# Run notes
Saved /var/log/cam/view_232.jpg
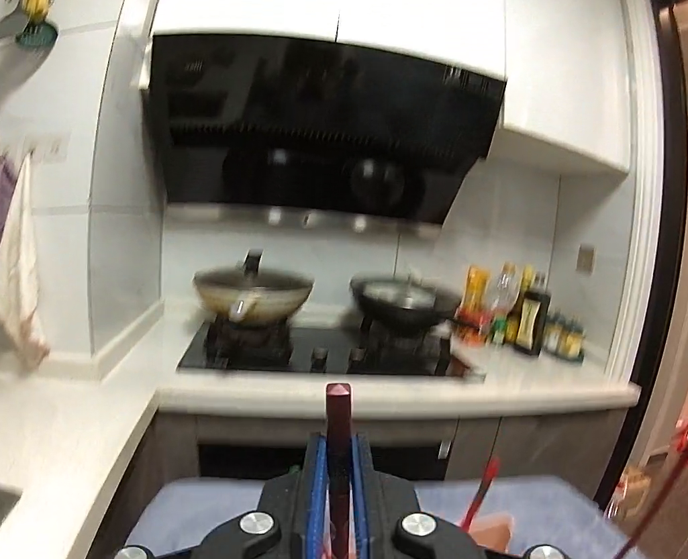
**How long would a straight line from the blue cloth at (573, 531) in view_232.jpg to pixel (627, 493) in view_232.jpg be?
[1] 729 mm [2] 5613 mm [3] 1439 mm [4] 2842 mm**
3

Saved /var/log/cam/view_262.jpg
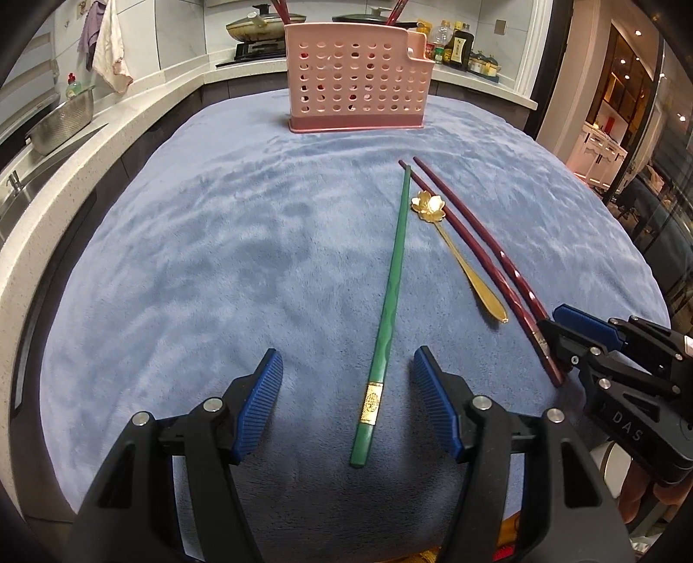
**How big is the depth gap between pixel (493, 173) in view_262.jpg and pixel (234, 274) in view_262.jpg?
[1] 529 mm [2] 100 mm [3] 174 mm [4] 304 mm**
2

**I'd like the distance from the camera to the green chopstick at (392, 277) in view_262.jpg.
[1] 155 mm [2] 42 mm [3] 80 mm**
1

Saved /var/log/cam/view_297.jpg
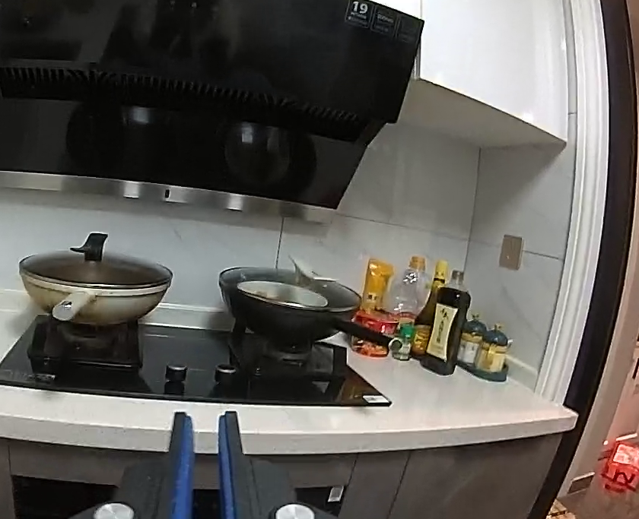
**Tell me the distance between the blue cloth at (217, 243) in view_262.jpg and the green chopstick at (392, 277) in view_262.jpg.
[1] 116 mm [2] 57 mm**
1

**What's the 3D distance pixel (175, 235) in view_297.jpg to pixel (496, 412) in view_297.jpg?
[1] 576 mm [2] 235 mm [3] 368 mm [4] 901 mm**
4

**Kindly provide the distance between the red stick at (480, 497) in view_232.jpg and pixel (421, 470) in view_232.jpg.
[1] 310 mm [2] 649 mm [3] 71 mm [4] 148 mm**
2

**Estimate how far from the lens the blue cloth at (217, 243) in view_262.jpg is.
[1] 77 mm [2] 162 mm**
2

